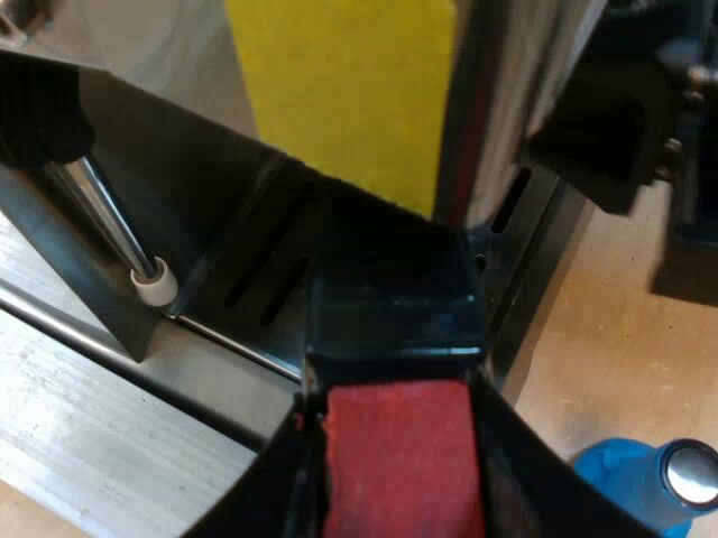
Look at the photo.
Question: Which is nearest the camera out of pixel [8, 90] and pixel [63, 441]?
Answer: pixel [8, 90]

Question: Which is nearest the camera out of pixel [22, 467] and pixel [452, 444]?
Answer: pixel [452, 444]

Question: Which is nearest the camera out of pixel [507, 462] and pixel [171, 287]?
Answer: pixel [507, 462]

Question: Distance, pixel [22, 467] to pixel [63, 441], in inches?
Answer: 0.6

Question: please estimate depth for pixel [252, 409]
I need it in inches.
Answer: 9.9

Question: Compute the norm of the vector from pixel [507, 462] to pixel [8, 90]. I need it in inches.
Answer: 4.8

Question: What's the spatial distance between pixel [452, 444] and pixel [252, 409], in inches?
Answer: 6.7

